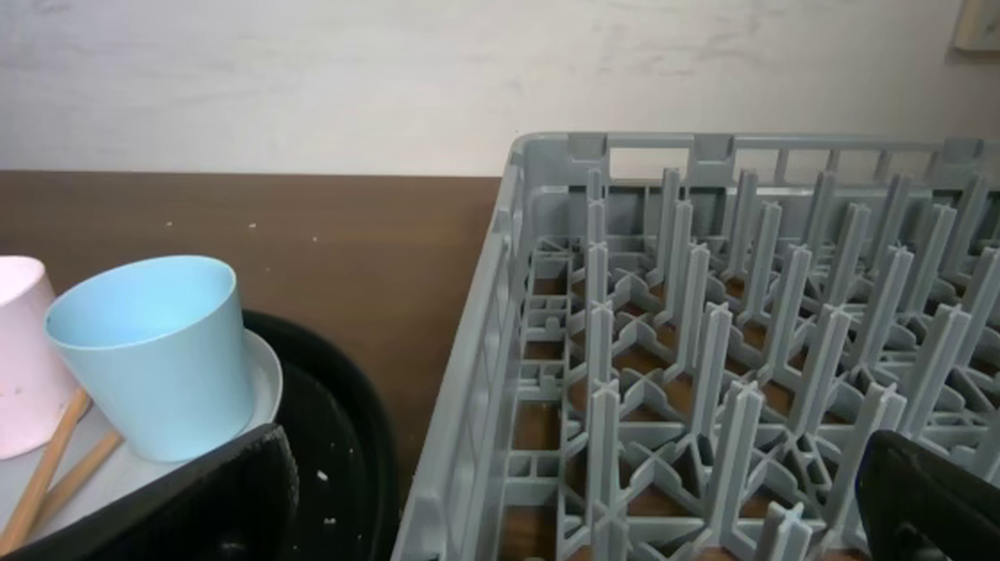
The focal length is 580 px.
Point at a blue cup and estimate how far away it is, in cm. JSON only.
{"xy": [165, 386], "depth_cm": 26.2}
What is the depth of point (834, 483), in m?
0.254
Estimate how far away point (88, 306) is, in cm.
27.8
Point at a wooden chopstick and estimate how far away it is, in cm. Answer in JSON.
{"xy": [45, 472], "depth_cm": 25.1}
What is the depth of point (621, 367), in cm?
35.4
